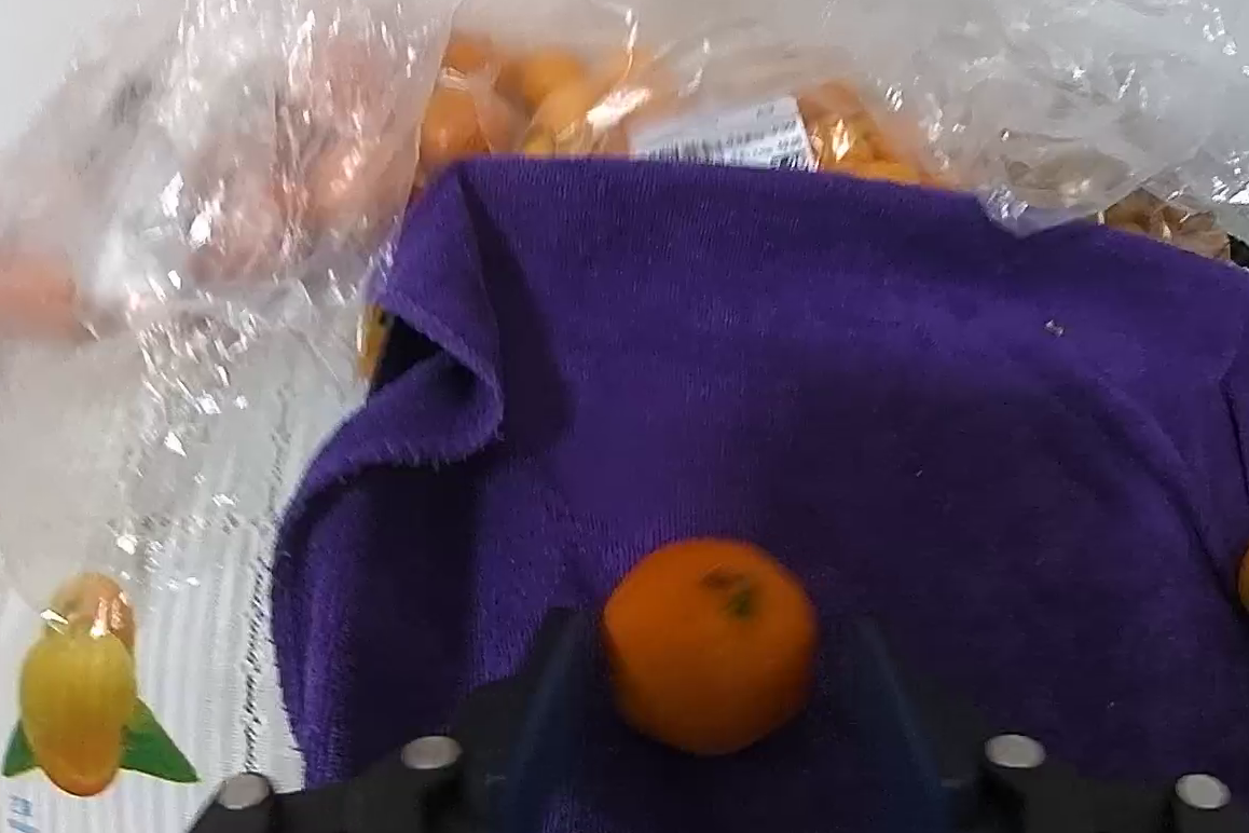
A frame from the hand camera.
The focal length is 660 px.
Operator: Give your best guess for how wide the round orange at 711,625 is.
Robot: Approx. 1.5 inches
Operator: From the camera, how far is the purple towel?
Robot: Approx. 7.3 inches
